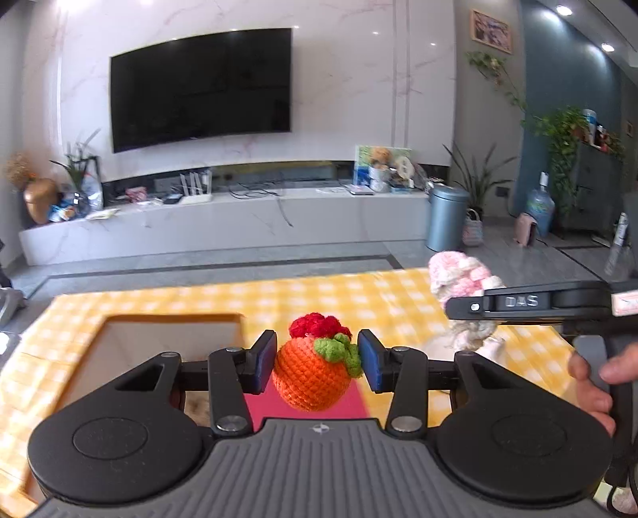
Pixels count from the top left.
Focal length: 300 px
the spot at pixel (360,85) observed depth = 5.0 feet
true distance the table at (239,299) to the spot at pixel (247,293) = 0.1 feet
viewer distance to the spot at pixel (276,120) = 4.9 feet
